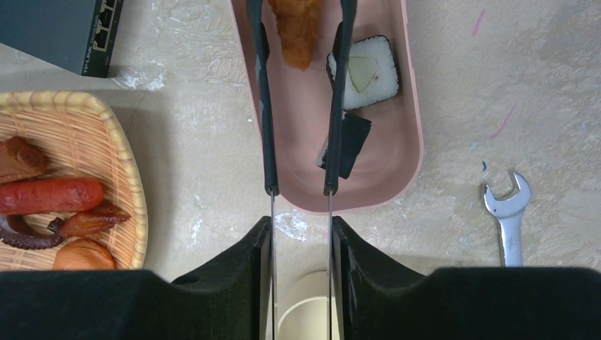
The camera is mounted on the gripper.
Quick check: fingertips to the red sausage, along the approach axis, how far?
A. 3.2 centimeters
B. 6.0 centimeters
Answer: B
In the approach direction, what's the distance between the fingertips and the silver wrench?
A. 5.8 centimeters
B. 9.6 centimeters
C. 3.5 centimeters
D. 15.8 centimeters
Answer: A
From the jaws, how far left or right is the wicker tray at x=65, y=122?
A. left by 17.4 centimeters
B. right by 17.4 centimeters
Answer: A
How much left-right adjustment before the fingers are lined up with the silver wrench?
A. left by 15.6 centimeters
B. right by 15.6 centimeters
Answer: B
Sideways distance, fingertips to the red sausage?
A. left by 17.9 centimeters
B. right by 17.9 centimeters
Answer: A
